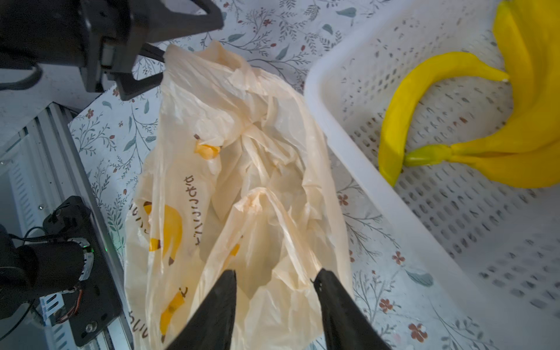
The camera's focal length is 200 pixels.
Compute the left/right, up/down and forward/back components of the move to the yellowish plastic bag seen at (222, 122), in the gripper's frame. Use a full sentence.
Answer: It's 60 mm to the left, 39 mm up and 142 mm forward in the gripper's frame.
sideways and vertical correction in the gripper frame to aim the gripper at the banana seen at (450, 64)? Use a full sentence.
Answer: Move the gripper 199 mm to the right and 90 mm up.
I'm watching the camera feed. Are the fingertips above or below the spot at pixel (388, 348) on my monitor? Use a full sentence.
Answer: The fingertips appear above the spot at pixel (388, 348) in the image.
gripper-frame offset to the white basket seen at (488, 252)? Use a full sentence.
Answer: Go 226 mm to the right, 78 mm down and 91 mm forward.
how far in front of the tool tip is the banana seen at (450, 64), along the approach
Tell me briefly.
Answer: Approx. 194 mm.
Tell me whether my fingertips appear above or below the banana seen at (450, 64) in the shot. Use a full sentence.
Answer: The fingertips appear below the banana seen at (450, 64) in the shot.
